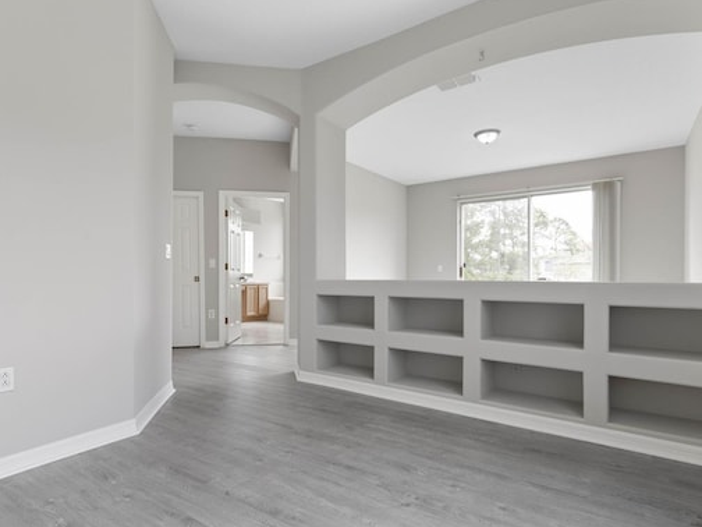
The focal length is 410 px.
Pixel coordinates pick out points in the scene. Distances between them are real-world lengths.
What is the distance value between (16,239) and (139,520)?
56.9 inches

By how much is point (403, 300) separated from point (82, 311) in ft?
7.59

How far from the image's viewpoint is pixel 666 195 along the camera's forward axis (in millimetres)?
6007

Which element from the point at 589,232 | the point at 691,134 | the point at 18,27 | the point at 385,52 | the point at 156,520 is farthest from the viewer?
the point at 589,232

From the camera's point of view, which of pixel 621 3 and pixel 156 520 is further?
pixel 621 3

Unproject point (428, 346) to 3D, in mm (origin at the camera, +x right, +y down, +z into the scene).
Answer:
(571, 618, 3075)

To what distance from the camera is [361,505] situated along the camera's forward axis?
1.68 meters

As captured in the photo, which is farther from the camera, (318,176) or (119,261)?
(318,176)

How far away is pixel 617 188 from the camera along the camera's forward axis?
248 inches

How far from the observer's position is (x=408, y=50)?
310 cm

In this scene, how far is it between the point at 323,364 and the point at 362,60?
2.60 meters

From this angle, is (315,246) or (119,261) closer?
(119,261)

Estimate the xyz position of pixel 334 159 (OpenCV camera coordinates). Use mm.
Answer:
(-156, -968, 3847)

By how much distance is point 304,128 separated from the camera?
3739 millimetres

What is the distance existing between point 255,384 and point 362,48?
295 centimetres

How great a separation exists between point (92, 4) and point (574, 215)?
22.3 ft

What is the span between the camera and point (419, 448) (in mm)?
2273

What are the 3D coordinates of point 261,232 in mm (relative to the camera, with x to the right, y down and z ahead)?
(-2112, -729, 9524)

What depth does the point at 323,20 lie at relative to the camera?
9.77 ft

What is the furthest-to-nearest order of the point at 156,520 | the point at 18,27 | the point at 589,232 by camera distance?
the point at 589,232
the point at 18,27
the point at 156,520

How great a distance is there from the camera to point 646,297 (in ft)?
7.58

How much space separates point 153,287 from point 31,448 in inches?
44.4

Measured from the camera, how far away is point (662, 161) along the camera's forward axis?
6040 millimetres
